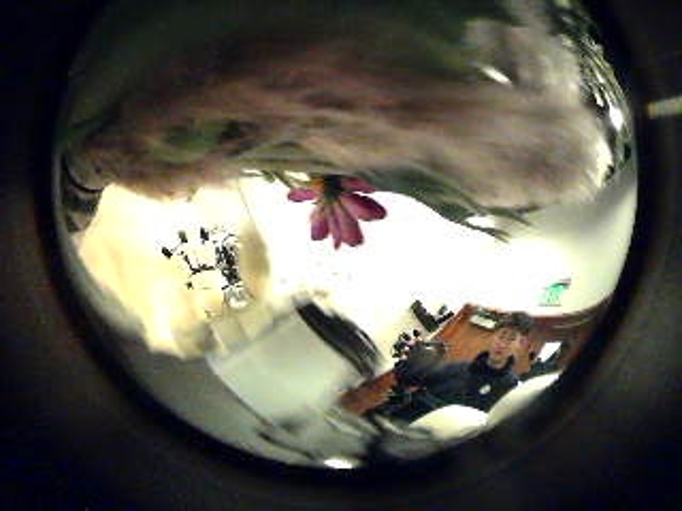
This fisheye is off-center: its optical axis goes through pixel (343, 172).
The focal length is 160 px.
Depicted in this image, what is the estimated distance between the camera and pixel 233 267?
250mm

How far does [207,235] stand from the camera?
24.7cm

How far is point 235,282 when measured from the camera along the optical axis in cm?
23.7
